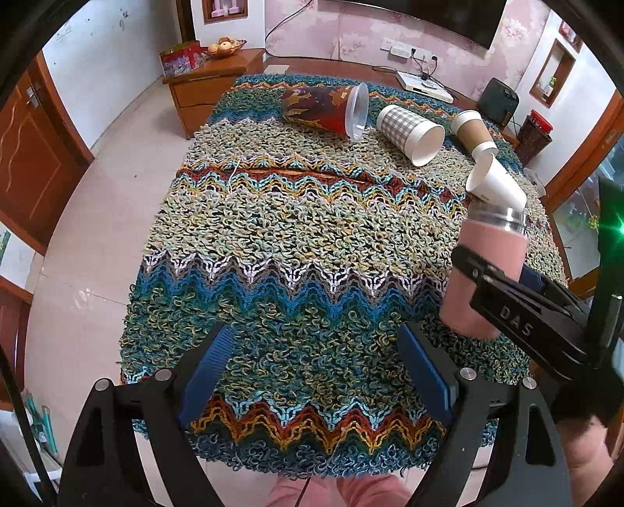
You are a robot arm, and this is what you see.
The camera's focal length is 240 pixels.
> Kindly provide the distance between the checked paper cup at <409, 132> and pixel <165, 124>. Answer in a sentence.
Going straight from the checked paper cup at <409, 132> to pixel <165, 124> covers 178.8 centimetres.
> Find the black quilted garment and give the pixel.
I can't find the black quilted garment in this picture.
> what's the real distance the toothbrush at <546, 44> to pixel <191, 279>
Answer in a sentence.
I can't answer that: there isn't a toothbrush in the photo.
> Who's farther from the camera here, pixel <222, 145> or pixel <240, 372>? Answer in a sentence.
Seen from the camera, of pixel <222, 145> and pixel <240, 372> the further one is pixel <222, 145>.
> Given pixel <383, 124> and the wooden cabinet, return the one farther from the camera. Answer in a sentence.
Ranking pixel <383, 124> and the wooden cabinet by depth, the farther comes out as the wooden cabinet.
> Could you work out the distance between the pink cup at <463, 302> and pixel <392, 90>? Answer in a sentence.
The 3D distance between the pink cup at <463, 302> and pixel <392, 90> comes to 48.3 centimetres.
